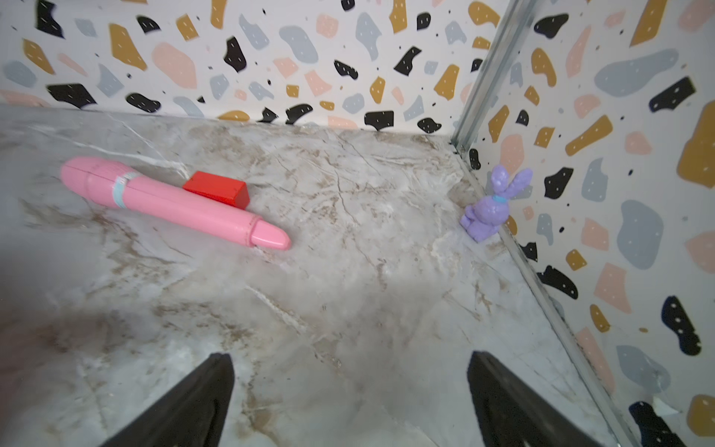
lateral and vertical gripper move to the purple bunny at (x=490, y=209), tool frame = 149 millimeters right, 22 millimeters down.
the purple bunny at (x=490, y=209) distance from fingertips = 242 millimeters.
